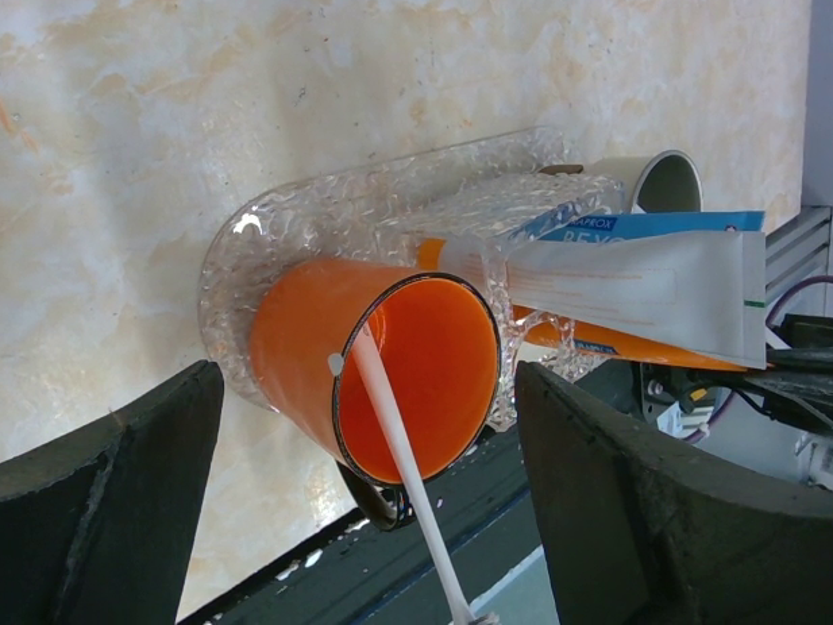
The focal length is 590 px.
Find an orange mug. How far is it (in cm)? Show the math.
Position in the image: (425, 313)
Endpoints: (302, 265), (464, 452)
Apparent span = √((464 - 302)² + (452 - 265)²) = 247 px
Physical span ≈ 11.1 cm
Distance from the camera = focal length × physical span / apparent span = 590 × 11.1 / 247 = 26.5 cm
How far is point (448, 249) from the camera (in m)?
0.26
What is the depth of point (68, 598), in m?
0.07
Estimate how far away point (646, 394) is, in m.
0.50
